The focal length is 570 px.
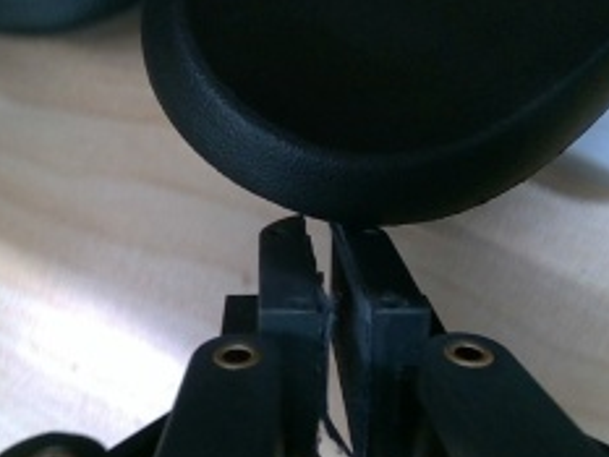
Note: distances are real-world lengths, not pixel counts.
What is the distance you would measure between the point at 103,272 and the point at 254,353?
8.7 cm

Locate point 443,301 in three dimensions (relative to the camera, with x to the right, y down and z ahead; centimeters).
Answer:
(3.3, 1.7, 13.7)

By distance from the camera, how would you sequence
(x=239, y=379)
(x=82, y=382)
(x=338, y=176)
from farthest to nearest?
(x=82, y=382) > (x=338, y=176) > (x=239, y=379)

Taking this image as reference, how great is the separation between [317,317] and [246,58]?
0.044 meters

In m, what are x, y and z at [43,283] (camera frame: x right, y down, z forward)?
(-0.068, 0.014, 0.144)

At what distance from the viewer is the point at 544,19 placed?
0.091 m

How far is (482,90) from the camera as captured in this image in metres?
0.090

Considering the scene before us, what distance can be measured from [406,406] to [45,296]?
106 millimetres

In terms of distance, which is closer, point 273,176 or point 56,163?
point 273,176

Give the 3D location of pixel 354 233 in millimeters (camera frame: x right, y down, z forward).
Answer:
(8, 1, 91)

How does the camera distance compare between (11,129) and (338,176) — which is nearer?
(338,176)

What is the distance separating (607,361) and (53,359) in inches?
5.24

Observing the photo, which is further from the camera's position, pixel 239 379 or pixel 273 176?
pixel 273 176

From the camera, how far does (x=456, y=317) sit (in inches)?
5.37

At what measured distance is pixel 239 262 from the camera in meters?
0.142

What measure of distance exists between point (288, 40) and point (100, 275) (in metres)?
0.082

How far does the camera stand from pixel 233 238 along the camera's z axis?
0.467 ft

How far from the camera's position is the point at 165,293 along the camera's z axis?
0.465 feet

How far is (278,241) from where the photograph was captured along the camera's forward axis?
9.3 cm

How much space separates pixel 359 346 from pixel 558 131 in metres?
0.046

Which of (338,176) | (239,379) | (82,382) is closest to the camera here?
(239,379)

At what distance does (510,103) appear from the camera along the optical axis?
0.088 metres

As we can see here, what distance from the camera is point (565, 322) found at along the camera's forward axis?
134 millimetres
